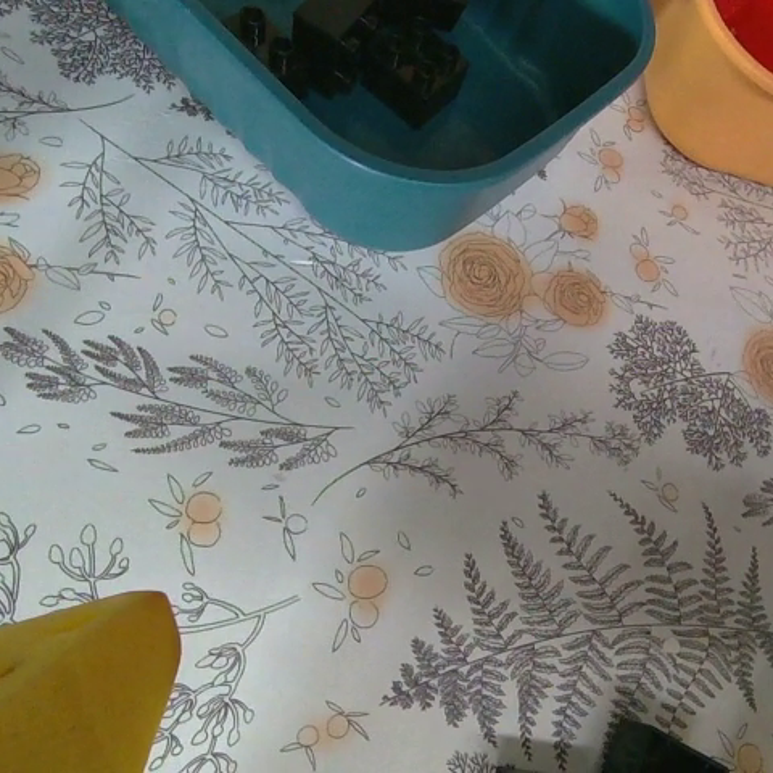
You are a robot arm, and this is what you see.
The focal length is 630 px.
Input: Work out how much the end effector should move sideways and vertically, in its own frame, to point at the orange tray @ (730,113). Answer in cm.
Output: 11.2 centimetres right and 6.1 centimetres up.
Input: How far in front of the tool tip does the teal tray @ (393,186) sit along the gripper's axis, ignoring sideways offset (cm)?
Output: 12.5 centimetres.
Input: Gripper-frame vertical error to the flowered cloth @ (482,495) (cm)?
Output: 6.4 centimetres down.
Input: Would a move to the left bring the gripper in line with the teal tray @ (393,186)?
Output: Yes.
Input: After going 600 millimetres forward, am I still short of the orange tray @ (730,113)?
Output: No.
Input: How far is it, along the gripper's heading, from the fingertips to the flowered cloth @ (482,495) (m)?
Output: 0.120 metres.
